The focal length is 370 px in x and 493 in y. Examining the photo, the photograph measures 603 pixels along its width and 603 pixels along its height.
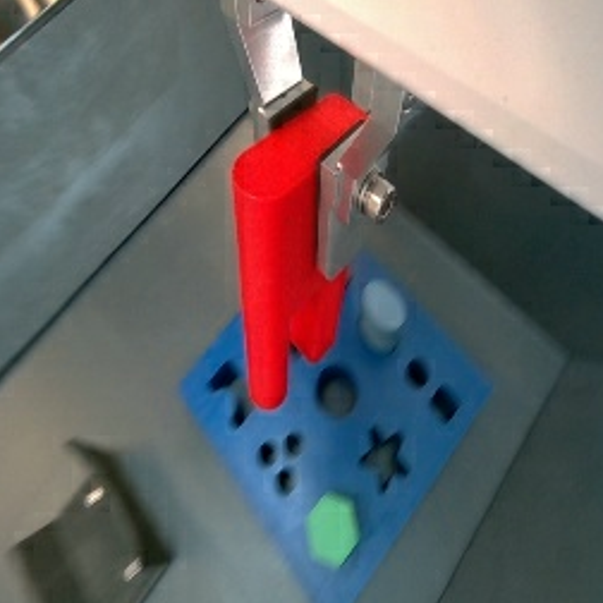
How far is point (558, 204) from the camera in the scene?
357 mm

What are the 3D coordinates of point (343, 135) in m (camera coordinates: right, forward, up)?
(0.015, 0.130, 0.044)

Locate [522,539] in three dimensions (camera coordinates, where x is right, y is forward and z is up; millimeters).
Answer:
(200, 338, -161)

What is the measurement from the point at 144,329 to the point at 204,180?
0.180 metres

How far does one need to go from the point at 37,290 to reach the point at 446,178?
51.5cm

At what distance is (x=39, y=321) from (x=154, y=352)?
0.160 m

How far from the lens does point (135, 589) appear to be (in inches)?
14.73

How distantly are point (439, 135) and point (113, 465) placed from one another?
45.0 centimetres

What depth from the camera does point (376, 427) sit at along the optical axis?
0.365 meters

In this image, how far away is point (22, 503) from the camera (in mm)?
415

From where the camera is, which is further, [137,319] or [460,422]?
[137,319]

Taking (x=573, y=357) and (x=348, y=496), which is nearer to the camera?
(x=348, y=496)

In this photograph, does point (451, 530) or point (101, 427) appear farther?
point (101, 427)

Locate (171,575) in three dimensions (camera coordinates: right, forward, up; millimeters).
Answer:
(-135, 382, -213)

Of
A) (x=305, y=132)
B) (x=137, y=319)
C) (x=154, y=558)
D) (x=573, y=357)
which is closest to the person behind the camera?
(x=305, y=132)

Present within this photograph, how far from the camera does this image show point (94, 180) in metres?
0.484

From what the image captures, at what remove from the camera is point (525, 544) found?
0.334 m

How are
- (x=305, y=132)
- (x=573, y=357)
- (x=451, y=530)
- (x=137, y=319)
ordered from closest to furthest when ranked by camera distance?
1. (x=305, y=132)
2. (x=451, y=530)
3. (x=573, y=357)
4. (x=137, y=319)

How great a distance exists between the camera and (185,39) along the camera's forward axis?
0.518m

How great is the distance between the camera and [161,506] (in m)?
0.404

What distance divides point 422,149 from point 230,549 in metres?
0.392

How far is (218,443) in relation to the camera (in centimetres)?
37.0

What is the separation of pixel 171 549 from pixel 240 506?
0.261 feet
